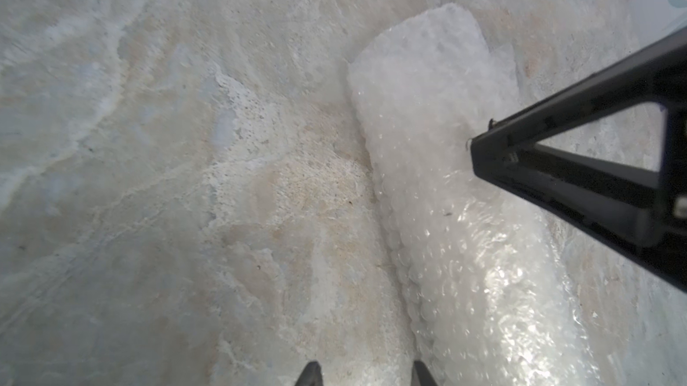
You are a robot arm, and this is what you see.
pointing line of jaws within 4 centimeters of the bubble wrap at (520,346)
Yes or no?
No
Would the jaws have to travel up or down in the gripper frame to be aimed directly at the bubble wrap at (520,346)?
Down
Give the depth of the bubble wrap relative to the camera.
Approximately 13.1 centimeters
